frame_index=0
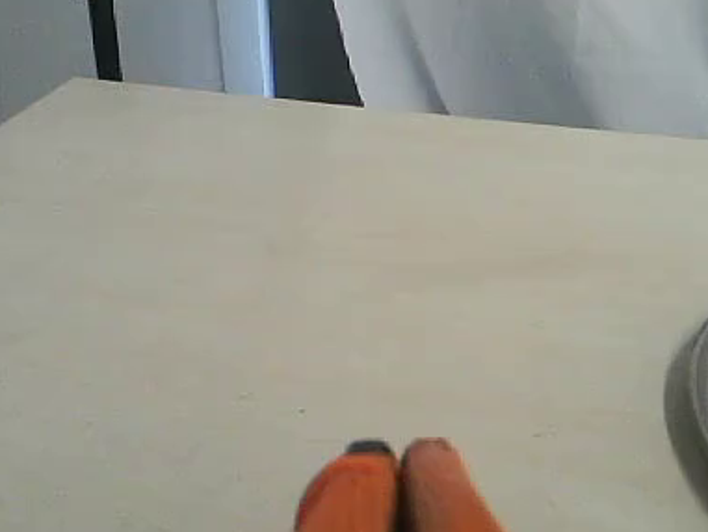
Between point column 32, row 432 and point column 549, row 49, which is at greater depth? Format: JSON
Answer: {"result": "point column 549, row 49"}
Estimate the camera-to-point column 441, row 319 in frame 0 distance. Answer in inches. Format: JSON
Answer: {"result_in": 18.4}
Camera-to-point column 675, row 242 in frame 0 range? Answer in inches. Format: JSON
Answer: {"result_in": 20.7}
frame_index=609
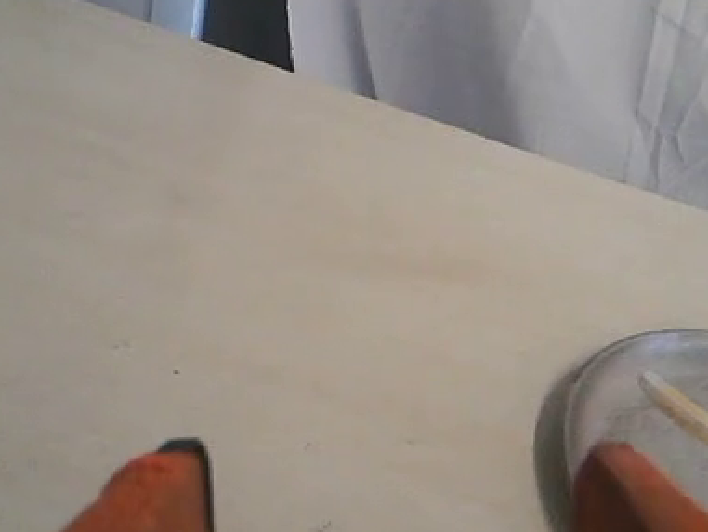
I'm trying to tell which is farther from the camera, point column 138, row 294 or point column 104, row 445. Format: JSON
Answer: {"result": "point column 138, row 294"}
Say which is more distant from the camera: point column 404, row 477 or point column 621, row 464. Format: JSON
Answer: {"result": "point column 404, row 477"}
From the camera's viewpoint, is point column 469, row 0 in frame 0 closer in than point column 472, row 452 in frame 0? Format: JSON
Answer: {"result": false}
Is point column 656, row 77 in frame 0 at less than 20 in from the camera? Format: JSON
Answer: {"result": false}
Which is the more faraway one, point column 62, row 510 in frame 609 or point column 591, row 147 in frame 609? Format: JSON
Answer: {"result": "point column 591, row 147 in frame 609"}
